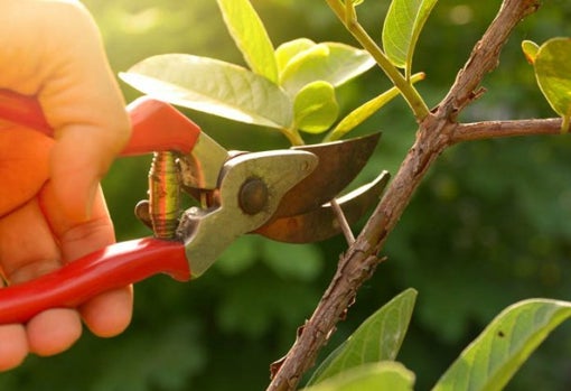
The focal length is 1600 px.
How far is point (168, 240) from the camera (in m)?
0.653
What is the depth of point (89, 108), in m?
0.583
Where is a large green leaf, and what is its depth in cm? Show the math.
Location: (212, 87)
Edges: (131, 67), (292, 110)
Apparent size = sqrt((292 - 131)**2 + (110 - 67)**2) = 167 px
Actual size ~ 6.6 cm
Distance = focal length * actual size / apparent size = 1600 * 6.6 / 167 = 63.2 cm
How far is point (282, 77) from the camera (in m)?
0.664
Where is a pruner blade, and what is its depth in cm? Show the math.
Location: (326, 215)
Edges: (265, 236), (390, 177)
Apparent size = sqrt((390 - 265)**2 + (236 - 177)**2) = 138 px
Actual size ~ 5.9 cm
Distance = focal length * actual size / apparent size = 1600 * 5.9 / 138 = 68.4 cm
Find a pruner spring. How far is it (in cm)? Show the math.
Location: (162, 196)
Edges: (159, 238), (166, 151)
Apparent size = sqrt((166 - 159)**2 + (238 - 151)**2) = 87 px
Actual size ~ 3.5 cm
Distance = focal length * actual size / apparent size = 1600 * 3.5 / 87 = 64.4 cm
